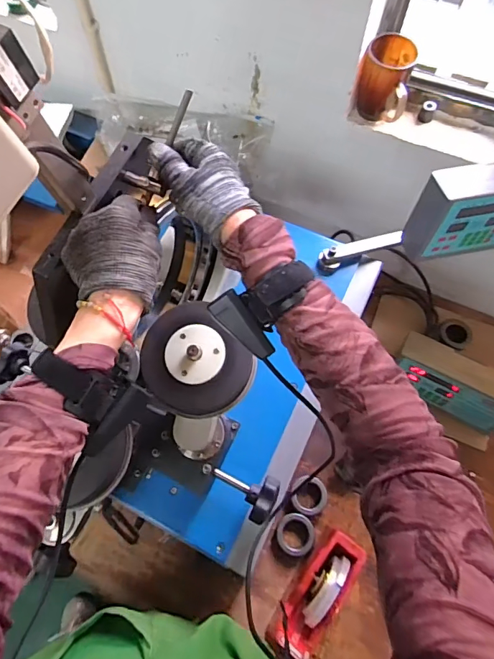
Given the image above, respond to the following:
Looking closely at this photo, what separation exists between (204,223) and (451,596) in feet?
1.027

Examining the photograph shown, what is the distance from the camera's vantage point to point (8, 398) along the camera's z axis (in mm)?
329

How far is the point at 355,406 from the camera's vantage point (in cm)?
35.4

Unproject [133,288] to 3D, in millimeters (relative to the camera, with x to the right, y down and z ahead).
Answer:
(-94, -34, 360)

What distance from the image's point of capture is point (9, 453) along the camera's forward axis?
12.13 inches

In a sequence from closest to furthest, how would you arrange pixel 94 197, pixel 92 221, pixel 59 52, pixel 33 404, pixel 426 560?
pixel 426 560 → pixel 33 404 → pixel 92 221 → pixel 94 197 → pixel 59 52

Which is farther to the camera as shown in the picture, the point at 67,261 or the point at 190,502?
the point at 190,502

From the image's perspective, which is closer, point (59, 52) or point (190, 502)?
point (190, 502)

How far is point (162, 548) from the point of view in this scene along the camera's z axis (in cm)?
82.8

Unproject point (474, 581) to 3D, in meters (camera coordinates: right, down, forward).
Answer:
(0.130, 0.144, 0.269)

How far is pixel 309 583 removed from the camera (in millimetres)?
748

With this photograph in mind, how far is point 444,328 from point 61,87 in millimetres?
1016

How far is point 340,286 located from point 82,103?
29.28 inches

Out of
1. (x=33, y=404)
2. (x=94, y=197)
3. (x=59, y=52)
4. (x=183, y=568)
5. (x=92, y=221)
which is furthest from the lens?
(x=59, y=52)

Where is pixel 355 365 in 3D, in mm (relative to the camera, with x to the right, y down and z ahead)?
(86, 28, 356)

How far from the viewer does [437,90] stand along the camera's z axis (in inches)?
30.16

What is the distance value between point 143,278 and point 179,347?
169 mm

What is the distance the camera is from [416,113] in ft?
2.482

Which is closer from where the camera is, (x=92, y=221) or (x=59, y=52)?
(x=92, y=221)

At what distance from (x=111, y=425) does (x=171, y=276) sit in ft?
1.077

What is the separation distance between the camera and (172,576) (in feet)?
2.673

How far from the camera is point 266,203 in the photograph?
1.066 meters

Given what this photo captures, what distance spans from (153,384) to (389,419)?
0.925 feet
